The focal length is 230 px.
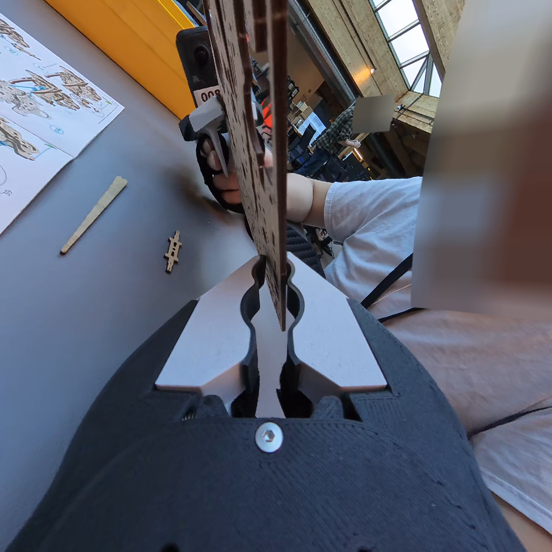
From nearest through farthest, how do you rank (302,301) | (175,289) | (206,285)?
1. (302,301)
2. (175,289)
3. (206,285)

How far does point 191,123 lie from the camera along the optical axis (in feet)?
0.656

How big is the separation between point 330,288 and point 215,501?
7.7cm

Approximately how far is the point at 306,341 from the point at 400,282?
326 mm

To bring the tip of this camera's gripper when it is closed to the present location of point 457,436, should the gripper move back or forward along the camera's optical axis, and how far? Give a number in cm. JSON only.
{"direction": "back", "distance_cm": 9.9}

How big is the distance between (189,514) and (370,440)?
0.121ft

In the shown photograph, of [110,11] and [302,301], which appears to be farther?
[110,11]

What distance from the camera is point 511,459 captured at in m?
0.214

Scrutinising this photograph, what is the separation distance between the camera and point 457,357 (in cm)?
27.6

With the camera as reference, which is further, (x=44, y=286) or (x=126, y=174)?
(x=126, y=174)

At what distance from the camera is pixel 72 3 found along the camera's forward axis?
295 mm

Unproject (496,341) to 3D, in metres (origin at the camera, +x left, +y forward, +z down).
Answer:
(-0.248, 0.259, 0.073)

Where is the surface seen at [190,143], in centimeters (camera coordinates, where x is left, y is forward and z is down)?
(13.8, 37.3, -21.4)

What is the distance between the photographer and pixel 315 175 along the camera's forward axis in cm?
338.3

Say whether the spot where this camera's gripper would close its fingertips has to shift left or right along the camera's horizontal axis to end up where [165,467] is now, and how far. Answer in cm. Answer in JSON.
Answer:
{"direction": "left", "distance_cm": 2.1}

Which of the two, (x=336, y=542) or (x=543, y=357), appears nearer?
(x=336, y=542)

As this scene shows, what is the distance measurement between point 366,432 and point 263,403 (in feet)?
0.484

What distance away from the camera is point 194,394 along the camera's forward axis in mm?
63

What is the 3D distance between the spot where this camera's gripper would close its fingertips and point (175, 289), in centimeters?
8.8

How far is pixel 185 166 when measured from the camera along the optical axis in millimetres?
314

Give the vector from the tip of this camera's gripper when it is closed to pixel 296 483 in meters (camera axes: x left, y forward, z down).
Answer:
(-0.004, -0.109, 0.054)

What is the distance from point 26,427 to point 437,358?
360mm

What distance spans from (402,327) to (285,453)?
0.331 meters

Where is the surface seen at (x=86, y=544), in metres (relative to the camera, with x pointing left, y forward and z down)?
(0.031, 0.038, 0.044)

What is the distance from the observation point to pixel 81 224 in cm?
15.3

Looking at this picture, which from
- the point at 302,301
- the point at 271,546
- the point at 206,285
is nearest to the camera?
the point at 271,546

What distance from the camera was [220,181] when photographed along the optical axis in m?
0.272
